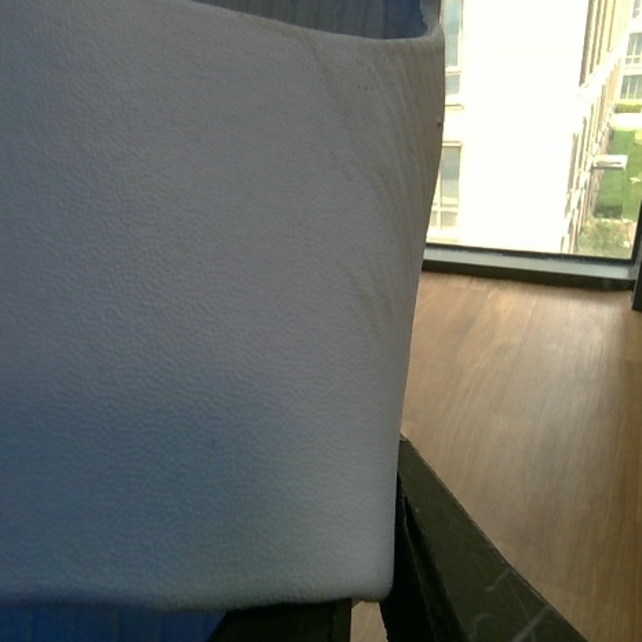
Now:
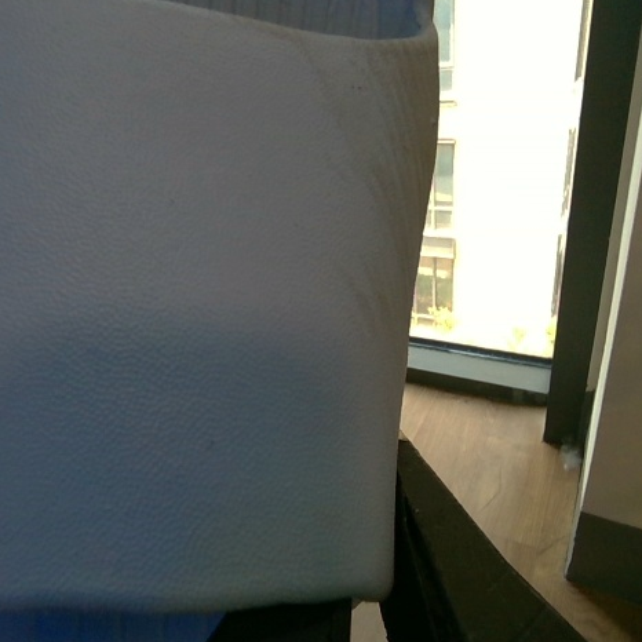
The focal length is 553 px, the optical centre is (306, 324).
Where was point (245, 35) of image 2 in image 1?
moved
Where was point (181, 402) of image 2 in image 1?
moved
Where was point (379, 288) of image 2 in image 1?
moved
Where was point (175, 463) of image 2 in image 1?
moved
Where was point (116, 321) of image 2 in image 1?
moved
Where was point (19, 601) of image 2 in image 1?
on the gripper
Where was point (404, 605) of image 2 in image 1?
on the gripper
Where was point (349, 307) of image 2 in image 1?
moved
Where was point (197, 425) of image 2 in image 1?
moved
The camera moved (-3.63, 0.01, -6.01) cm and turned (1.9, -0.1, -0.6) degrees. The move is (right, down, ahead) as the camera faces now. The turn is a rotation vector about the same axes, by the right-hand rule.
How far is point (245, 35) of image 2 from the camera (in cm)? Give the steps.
Same point in image 1: it moved, so can't triangulate
Estimated depth ≈ 6.6 cm
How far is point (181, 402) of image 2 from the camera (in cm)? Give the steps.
Same point in image 1: it moved, so can't triangulate
Estimated depth ≈ 6.3 cm
